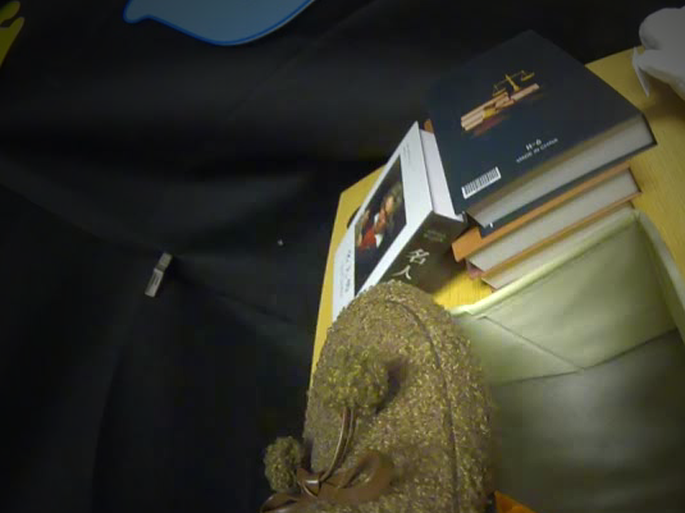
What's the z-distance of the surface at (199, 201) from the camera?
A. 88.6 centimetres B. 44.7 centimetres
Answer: A
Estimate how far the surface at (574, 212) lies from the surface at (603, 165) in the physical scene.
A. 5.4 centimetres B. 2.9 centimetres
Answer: A
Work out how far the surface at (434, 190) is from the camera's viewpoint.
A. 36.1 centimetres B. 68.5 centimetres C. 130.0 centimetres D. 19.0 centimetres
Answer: A
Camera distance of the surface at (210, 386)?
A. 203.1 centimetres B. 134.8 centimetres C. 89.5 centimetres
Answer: C
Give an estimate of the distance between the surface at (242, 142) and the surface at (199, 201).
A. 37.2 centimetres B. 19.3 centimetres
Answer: B
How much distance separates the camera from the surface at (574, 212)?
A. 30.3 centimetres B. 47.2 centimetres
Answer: A
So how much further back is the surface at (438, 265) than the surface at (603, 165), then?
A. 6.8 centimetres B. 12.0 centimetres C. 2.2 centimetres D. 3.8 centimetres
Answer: B
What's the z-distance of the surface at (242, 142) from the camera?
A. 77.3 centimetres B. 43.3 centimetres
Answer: A
